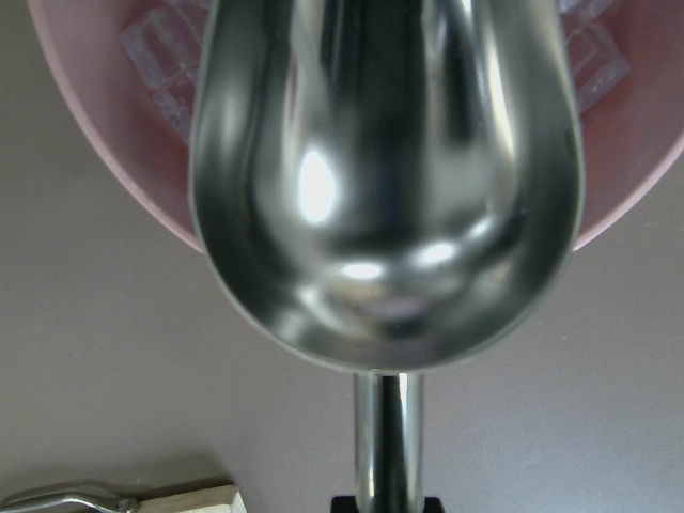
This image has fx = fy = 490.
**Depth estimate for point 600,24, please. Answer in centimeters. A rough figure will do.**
It's roughly 17 centimeters from the lens.

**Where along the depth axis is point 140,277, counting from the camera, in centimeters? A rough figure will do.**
It's roughly 26 centimeters from the lens.

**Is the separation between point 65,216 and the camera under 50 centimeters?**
Yep.

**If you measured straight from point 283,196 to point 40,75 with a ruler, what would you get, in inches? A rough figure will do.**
It comes to 7 inches.

